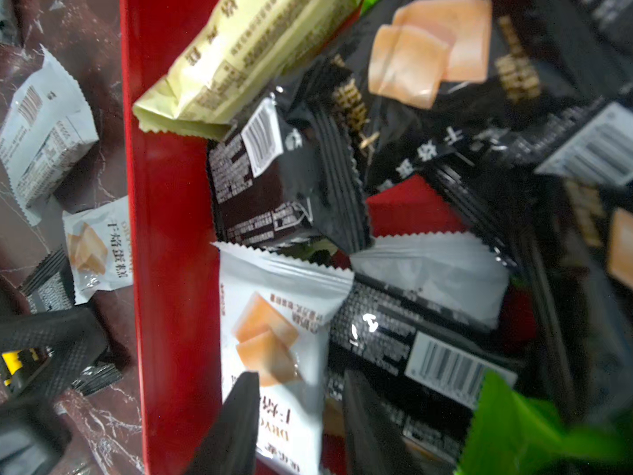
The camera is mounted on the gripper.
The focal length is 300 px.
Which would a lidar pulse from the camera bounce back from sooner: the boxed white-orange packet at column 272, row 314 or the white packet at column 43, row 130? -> the boxed white-orange packet
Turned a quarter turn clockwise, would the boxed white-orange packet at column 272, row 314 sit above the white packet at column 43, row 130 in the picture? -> no
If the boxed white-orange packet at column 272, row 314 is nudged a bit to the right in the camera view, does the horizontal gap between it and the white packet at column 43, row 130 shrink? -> no
